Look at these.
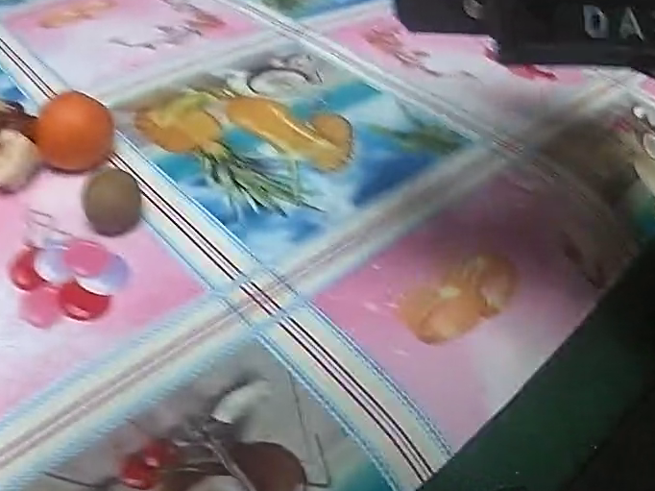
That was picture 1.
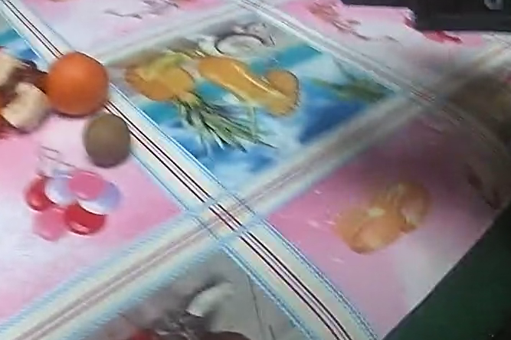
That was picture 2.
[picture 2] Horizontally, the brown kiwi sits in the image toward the left.
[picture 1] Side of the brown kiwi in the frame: left.
